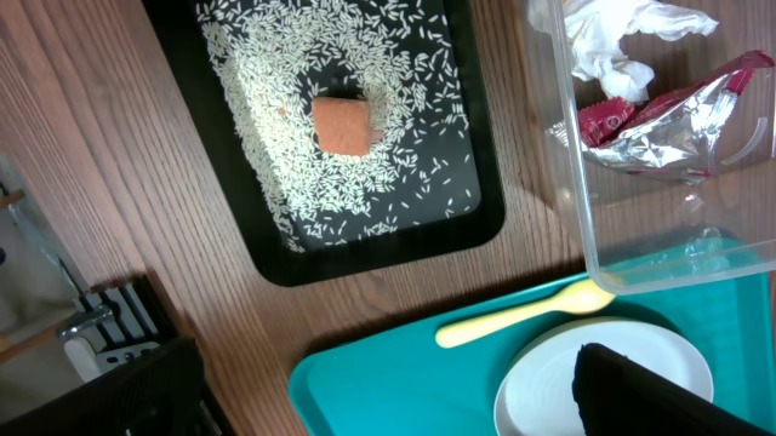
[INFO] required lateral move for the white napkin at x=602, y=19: right
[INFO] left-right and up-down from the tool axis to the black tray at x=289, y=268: 8.0 centimetres left, 10.2 centimetres down
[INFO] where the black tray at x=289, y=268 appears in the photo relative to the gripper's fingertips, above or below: above
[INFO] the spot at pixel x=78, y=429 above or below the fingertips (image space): below
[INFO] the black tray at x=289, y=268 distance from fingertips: 23.4 centimetres
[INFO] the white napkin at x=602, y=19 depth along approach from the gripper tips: 17.8 centimetres
